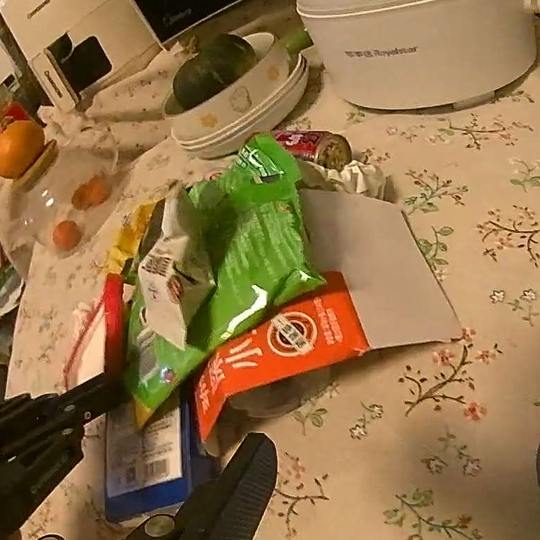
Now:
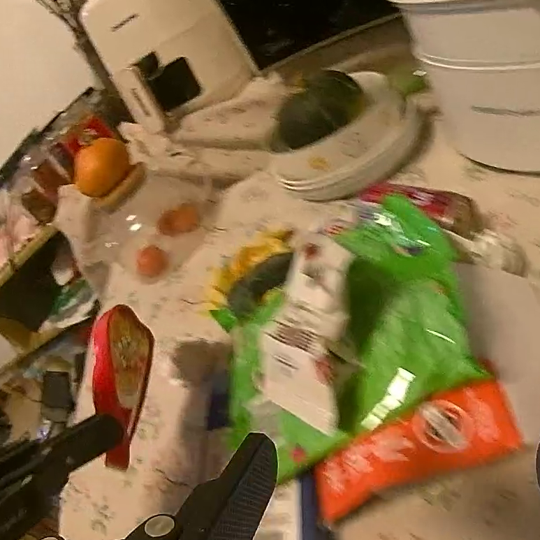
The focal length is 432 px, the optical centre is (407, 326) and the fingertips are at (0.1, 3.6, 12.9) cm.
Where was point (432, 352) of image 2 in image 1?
[276, 266]
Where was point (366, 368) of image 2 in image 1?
[218, 286]
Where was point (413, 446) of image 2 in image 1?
[260, 352]
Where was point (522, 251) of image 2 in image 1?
[392, 180]
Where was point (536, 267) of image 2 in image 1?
[406, 194]
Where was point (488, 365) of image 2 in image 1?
[334, 275]
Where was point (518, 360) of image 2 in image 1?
[370, 273]
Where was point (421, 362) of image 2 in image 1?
[267, 276]
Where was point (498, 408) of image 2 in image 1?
[343, 313]
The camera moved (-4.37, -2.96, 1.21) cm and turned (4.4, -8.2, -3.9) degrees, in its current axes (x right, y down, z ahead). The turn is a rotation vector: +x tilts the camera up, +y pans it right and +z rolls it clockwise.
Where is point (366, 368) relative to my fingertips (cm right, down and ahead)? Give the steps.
Same point in image 1: (218, 286)
Lens distortion: too large to triangulate
Depth by eye ~ 19.9 cm
Right of the camera = (x - centre x) * depth / focal length = (366 - 407) * 19.9 / 432 = -1.9 cm
Down from the camera = (y - centre y) * depth / focal length = (368 - 326) * 19.9 / 432 = 1.9 cm
From the fingertips = (right, down, depth) - fingertips = (-1.9, 1.9, 19.9) - (0.1, 3.6, 12.9) = (-2.0, -1.7, 7.0) cm
Is that point where the fingertips would close? no
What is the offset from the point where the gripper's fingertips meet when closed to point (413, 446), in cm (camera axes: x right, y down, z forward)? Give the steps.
Same point in image 1: (260, 352)
Lens distortion: too large to triangulate
Depth by eye ~ 18.9 cm
Right of the camera ~ 0.3 cm
Down from the camera ~ 5.4 cm
From the fingertips = (right, down, depth) - fingertips = (0.3, 5.4, 18.9) - (0.1, 3.6, 12.9) = (0.2, 1.8, 6.0) cm
Is that point where the fingertips would close? no
